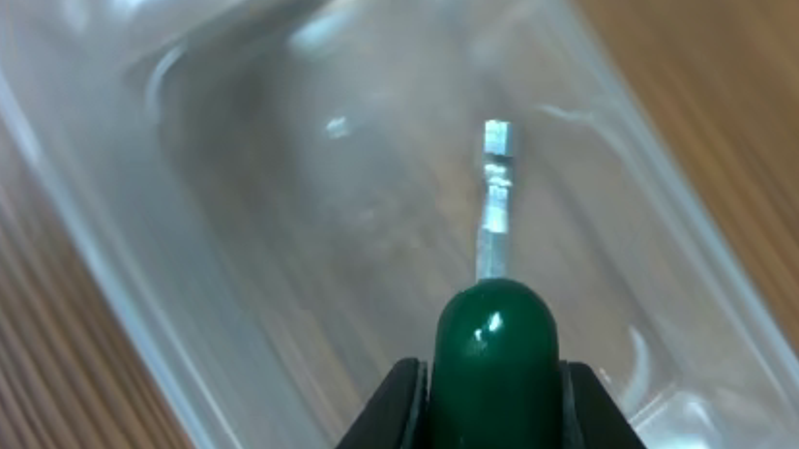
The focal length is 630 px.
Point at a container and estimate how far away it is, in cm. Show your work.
Location: (258, 16)
Endpoints: (147, 362), (617, 78)
Span in pixels = √((617 − 147)² + (362 − 78)²) = 549 px
Physical span ≈ 27.3 cm
Distance = focal length × physical span ÷ span in pixels = 630 × 27.3 ÷ 549 = 31.3 cm
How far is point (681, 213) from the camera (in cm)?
33.5
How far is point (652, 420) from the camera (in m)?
0.314
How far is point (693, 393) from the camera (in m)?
0.319
